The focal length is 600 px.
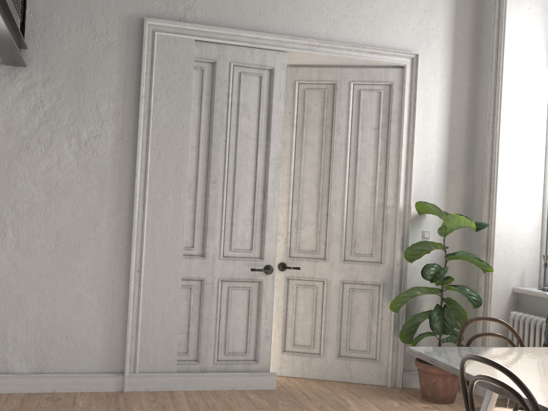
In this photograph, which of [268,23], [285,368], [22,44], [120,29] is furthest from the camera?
[285,368]

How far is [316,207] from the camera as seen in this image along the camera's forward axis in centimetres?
542

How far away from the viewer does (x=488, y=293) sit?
5.15 metres

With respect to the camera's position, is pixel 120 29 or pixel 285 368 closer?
pixel 120 29

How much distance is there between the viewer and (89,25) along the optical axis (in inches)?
181

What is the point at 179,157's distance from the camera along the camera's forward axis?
477 centimetres

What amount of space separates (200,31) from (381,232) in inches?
90.8

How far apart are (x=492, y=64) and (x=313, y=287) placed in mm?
2475

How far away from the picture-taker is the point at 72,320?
452cm

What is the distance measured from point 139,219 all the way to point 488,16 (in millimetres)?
3538

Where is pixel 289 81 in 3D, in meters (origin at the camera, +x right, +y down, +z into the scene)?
(0.14, -1.13, 5.47)

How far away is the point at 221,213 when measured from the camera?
488 centimetres

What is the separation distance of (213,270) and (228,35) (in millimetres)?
1923

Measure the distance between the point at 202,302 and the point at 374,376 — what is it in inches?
66.5

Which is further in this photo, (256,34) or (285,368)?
(285,368)

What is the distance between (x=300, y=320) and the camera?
17.7 ft

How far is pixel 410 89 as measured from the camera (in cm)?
534

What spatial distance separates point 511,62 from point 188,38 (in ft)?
8.96

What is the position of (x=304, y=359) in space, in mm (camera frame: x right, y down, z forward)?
(274, 1380, 5357)

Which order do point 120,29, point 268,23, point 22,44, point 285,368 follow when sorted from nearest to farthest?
point 22,44 < point 120,29 < point 268,23 < point 285,368

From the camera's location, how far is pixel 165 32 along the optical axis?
15.6 feet

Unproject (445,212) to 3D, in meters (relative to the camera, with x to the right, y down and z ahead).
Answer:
(1.45, 0.06, 5.16)

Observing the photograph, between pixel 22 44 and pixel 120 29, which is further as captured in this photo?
pixel 120 29
